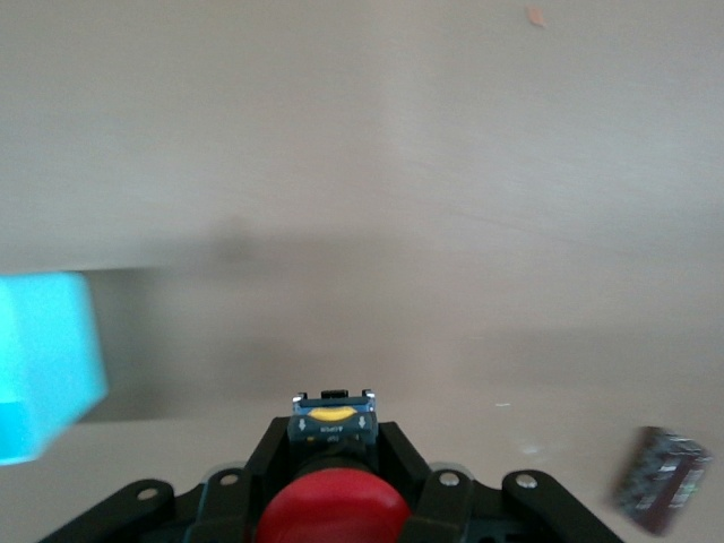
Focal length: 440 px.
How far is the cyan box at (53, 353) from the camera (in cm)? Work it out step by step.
Physical span ≈ 10.3 cm
Opposite edges: (53, 273), (53, 438)
Apparent span = 438 - 273 = 165 px
Depth = focal length × physical span / apparent span = 440 × 10.3 / 165 = 27.5 cm
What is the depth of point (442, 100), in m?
0.269
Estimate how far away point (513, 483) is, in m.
0.108
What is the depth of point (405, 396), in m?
0.300
